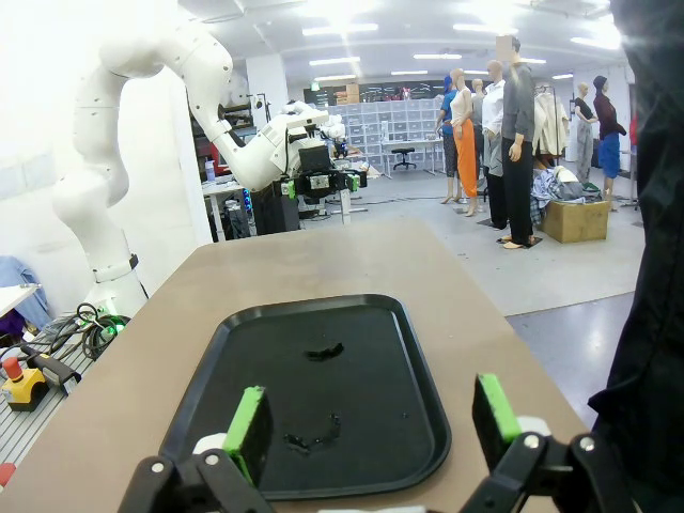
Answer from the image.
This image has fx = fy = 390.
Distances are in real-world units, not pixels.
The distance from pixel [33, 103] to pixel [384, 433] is 2.43 m.
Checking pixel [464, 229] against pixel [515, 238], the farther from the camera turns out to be pixel [464, 229].
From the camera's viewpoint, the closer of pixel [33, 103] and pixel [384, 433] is pixel [384, 433].
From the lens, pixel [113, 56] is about 0.60 m away.
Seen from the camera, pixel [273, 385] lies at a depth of 0.40 m.
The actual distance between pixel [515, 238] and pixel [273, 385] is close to 3.15 m.
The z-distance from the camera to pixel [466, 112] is 3.73 m.
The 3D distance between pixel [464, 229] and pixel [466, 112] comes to 1.27 m.
